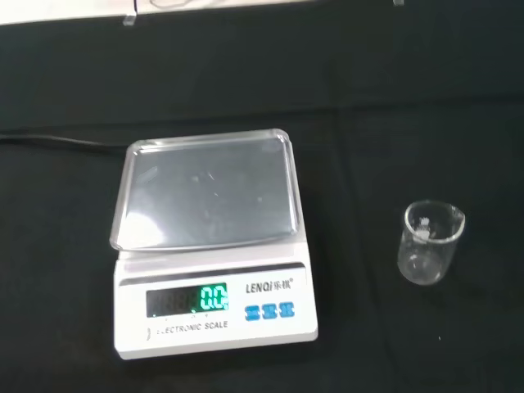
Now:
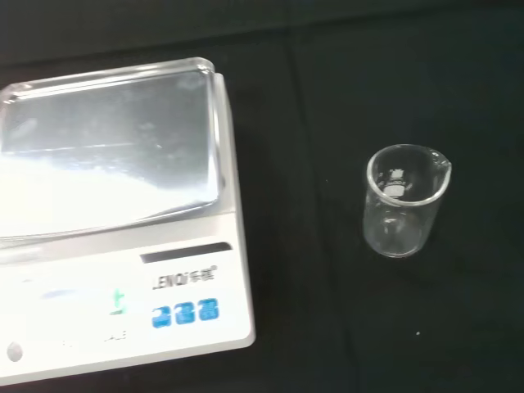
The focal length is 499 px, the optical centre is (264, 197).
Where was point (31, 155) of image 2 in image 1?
[157, 193]
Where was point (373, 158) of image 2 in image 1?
[409, 208]
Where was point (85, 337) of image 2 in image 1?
[196, 324]
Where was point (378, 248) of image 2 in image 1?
[409, 277]
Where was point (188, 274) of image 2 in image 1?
[272, 283]
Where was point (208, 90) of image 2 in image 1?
[285, 153]
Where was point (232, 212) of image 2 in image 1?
[305, 241]
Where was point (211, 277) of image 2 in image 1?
[289, 286]
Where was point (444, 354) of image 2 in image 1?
[458, 355]
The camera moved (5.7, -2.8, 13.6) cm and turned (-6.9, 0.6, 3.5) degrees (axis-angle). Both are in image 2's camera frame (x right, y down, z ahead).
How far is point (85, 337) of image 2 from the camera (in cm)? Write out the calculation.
In image 1: (196, 324)
Lens distortion: small
With the camera's turn undone = (196, 324) rotated by (6.9, -0.6, -3.5) degrees = (198, 266)
Disparity in x = 198 - 85 = 113 px
Pixels from centre = 198 - 264 = -66 px
Depth = (focal length * move right - pixels from centre * move ahead) / disparity = (499 * 5.7 - (-66) * 13.6) / 113 = (2844.3 - (-897.6)) / 113 = 3741.9 / 113 = 33.1 cm
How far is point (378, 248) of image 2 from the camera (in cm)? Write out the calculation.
In image 1: (409, 277)
Lens distortion: small
With the camera's turn undone = (409, 277) rotated by (6.9, -0.6, -3.5) degrees = (405, 207)
Disparity in y = 207 - 248 = -41 px
Pixels from centre = 207 - 197 = 10 px
Depth = (focal length * move down - pixels from centre * move ahead) / disparity = (499 * (-2.8) - 10 * 13.6) / (-41) = (-1397.2 - 136) / (-41) = -1533.2 / (-41) = 37.4 cm
